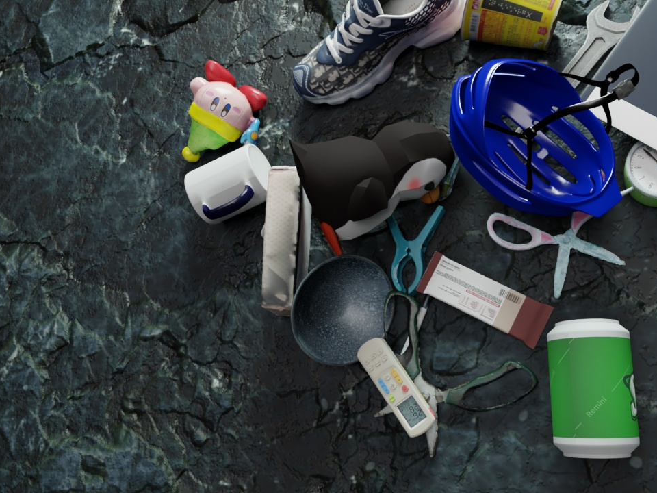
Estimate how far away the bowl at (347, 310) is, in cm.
77.8
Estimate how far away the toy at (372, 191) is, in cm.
75.3
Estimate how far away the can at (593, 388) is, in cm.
67.6
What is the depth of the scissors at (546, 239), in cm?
76.5
